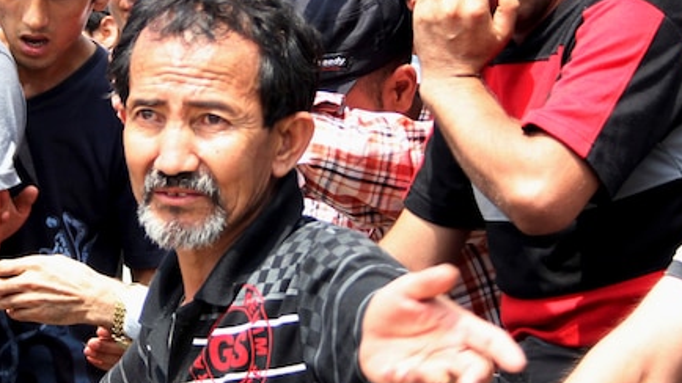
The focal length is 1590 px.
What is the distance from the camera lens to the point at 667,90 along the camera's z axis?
9.28 feet

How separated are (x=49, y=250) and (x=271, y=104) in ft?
4.71

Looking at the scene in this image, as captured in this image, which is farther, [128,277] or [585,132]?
[128,277]

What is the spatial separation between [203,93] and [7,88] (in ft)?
4.05

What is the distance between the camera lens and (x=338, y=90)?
3757 millimetres

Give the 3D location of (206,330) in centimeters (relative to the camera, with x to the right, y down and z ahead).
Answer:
(-20, 21, 239)

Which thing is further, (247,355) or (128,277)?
(128,277)

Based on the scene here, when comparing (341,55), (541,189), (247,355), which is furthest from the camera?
(341,55)

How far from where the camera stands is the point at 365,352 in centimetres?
198

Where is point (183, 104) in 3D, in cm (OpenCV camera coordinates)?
(-24, -13, 244)

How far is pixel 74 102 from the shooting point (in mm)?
3846

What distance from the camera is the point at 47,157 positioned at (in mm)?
3767

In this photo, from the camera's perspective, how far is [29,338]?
3.81 m

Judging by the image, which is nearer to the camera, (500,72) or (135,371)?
(135,371)

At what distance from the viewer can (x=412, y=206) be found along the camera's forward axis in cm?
325

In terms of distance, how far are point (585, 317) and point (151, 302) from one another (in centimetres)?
81

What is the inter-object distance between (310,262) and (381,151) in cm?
113

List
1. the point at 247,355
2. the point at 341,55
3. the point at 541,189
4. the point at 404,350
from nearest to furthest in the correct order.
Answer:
the point at 404,350 < the point at 247,355 < the point at 541,189 < the point at 341,55

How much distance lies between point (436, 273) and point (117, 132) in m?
2.08

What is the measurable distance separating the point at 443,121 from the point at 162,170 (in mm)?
639

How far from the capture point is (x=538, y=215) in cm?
273

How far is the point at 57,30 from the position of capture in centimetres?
388

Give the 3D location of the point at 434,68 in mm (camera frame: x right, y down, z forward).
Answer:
(172, -228, 2934)
